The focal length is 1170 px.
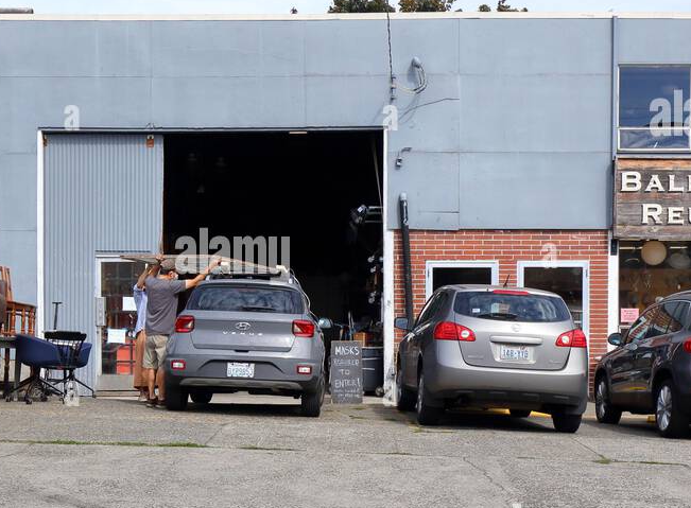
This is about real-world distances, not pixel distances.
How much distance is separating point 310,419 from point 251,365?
1.08 meters

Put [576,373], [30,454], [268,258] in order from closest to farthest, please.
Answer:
1. [30,454]
2. [576,373]
3. [268,258]

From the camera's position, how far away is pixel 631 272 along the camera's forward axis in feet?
69.8

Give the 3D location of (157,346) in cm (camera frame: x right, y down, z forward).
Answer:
(-248, 122, 1526)

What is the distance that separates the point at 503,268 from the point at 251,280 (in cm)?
815

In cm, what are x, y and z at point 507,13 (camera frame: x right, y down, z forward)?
(280, -418, 2095)

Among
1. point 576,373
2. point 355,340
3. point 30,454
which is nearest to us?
point 30,454

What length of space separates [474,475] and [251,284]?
4940mm

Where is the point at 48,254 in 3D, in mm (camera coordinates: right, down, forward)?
(-5293, -8, 20512)

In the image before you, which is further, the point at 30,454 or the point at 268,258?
the point at 268,258

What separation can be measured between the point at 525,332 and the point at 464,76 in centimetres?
925

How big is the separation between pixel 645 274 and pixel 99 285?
9683 millimetres

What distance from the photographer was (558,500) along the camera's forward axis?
8.50m

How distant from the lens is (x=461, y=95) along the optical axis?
829 inches

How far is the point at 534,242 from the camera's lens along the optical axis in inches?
829

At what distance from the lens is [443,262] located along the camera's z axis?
2092 centimetres

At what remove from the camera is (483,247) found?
68.8 feet

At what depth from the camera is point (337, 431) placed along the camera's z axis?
12.2m

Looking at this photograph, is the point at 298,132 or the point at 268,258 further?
the point at 268,258

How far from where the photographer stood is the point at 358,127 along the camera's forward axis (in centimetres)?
2094

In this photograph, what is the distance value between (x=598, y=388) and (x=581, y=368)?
3.48 metres

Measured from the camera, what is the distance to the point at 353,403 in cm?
1726
